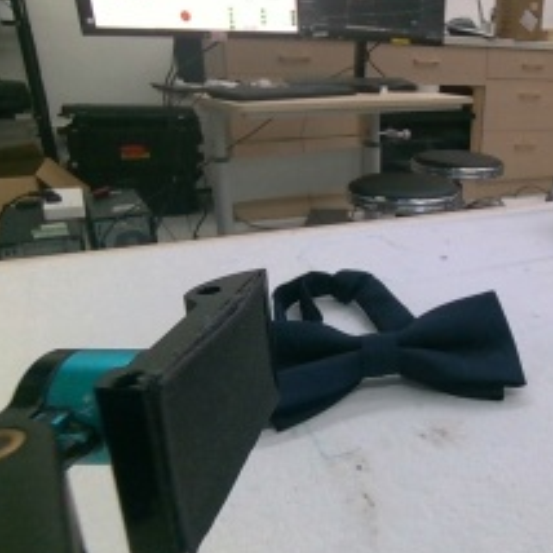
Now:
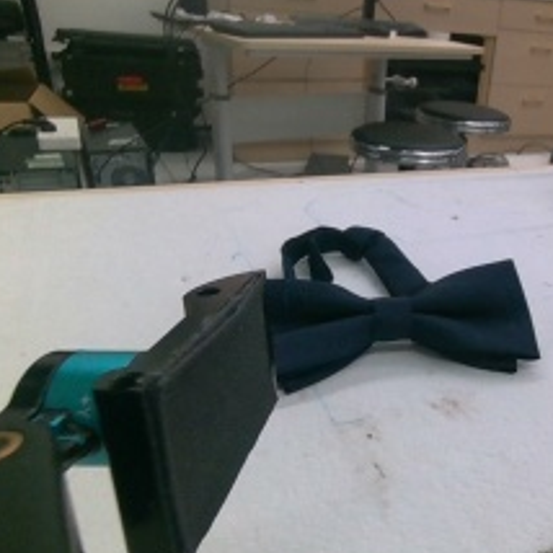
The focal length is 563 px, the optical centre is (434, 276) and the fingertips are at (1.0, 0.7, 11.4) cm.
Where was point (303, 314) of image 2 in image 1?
[292, 354]
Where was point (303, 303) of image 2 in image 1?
[293, 343]
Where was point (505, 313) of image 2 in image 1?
[489, 342]
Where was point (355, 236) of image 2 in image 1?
[345, 279]
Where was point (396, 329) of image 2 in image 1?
[384, 364]
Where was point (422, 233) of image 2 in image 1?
[411, 274]
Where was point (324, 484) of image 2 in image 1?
[314, 515]
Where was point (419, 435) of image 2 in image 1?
[408, 464]
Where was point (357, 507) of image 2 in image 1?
[347, 536]
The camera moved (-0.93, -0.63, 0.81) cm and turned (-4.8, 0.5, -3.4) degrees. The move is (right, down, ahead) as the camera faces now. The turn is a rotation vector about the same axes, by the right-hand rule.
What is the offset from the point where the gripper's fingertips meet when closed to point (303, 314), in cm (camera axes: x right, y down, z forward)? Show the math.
Match in image 1: (292, 354)
Lens distortion: small
With the camera's turn undone = (292, 354) rotated by (4.8, -0.5, 3.4) degrees = (285, 298)
Shift in x = 285 - 303 = -18 px
Pixels from centre = 285 - 434 = -149 px
Depth = (focal length * move right - pixels from centre * move ahead) / shift = (563 * (-0.93) - (-149) * 0.81) / (-18) = (-523.59 - (-120.69)) / (-18) = -402.9 / (-18) = 22.4 cm
Right of the camera = (x - centre x) * depth / focal length = (303 - 434) * 22.4 / 563 = -5.2 cm
Down from the camera = (y - centre y) * depth / focal length = (314 - 276) * 22.4 / 563 = 1.5 cm
Offset = (right, down, depth) - fingertips = (-5.2, 1.5, 22.4) - (1.0, 0.7, 11.4) = (-6.2, 0.8, 11.0) cm
Between the fingers? no
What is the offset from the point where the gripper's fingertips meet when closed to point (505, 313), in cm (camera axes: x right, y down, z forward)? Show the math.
Match in image 1: (489, 342)
Lens distortion: small
With the camera's turn undone = (489, 342) rotated by (4.8, -0.5, 3.4) degrees = (481, 298)
Shift in x = 481 - 505 = -24 px
Pixels from centre = 481 - 434 = 47 px
Depth = (focal length * move right - pixels from centre * move ahead) / shift = (563 * (-0.93) - 47 * 0.81) / (-24) = (-523.59 - 38.07) / (-24) = -561.66 / (-24) = 23.4 cm
Right of the camera = (x - centre x) * depth / focal length = (505 - 434) * 23.4 / 563 = 3.0 cm
Down from the camera = (y - centre y) * depth / focal length = (313 - 276) * 23.4 / 563 = 1.5 cm
Offset = (right, down, depth) - fingertips = (3.0, 1.5, 23.4) - (1.0, 0.7, 11.4) = (2.0, 0.8, 12.0) cm
Between the fingers? no
